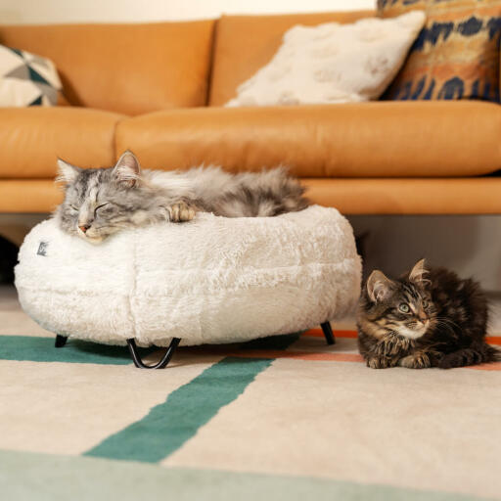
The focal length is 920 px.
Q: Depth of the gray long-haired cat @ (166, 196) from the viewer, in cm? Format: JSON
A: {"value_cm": 142.7}
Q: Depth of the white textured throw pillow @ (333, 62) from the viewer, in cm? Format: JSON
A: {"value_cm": 205.0}
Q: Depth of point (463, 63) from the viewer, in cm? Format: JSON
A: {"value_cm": 194.1}
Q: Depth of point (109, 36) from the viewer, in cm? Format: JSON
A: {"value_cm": 243.7}
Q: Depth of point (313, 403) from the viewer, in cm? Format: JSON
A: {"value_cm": 123.5}
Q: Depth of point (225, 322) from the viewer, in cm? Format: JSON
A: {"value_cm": 138.4}
